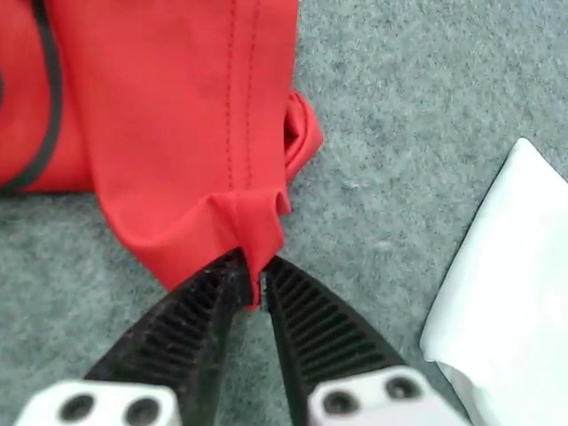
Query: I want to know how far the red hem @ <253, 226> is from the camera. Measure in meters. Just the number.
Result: 0.133
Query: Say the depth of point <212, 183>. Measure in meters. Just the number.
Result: 0.138
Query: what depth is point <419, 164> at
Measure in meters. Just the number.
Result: 0.204
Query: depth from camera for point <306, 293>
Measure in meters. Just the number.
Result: 0.111
